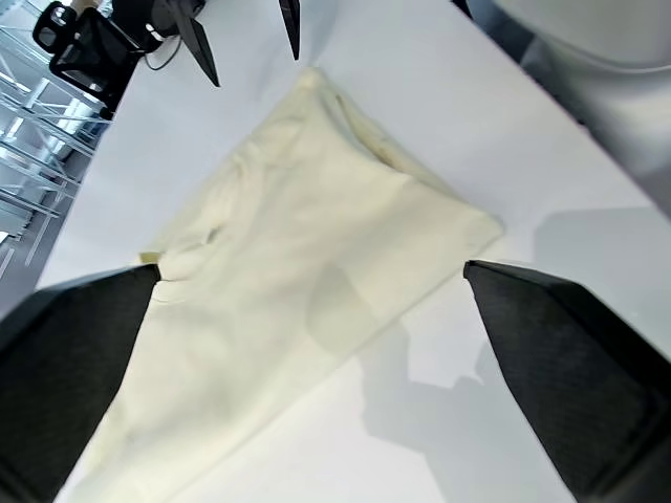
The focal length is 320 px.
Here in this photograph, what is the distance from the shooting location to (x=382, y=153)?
0.669 ft

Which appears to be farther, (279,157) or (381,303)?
(279,157)

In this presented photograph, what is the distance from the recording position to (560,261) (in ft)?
0.394

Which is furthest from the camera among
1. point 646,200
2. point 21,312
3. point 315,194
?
point 315,194

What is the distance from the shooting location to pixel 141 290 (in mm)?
89

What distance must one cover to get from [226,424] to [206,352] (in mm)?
58

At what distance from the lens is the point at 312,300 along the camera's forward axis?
18.5cm

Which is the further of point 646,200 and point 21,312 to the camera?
point 646,200

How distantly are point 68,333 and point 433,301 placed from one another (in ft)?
0.414

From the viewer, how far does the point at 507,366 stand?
0.078m

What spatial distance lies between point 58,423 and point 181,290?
0.787ft

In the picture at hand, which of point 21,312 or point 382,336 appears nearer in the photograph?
point 21,312

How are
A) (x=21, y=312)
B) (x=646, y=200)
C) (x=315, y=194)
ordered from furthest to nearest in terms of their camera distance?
(x=315, y=194), (x=646, y=200), (x=21, y=312)

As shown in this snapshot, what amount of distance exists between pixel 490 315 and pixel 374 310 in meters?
0.076

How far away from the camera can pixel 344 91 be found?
10.32 inches

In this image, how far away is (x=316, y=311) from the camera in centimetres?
18.0

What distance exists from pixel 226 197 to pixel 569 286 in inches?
11.78

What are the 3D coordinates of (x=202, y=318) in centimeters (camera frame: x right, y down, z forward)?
(-10.3, 4.1, 24.8)

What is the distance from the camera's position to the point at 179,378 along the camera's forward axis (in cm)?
23.2

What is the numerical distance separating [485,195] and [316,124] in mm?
168

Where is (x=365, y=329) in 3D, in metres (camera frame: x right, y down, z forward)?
(0.015, 0.032, 0.158)

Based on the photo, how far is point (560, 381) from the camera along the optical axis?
62 millimetres

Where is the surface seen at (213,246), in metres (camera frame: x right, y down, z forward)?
(-0.109, -0.017, 0.286)
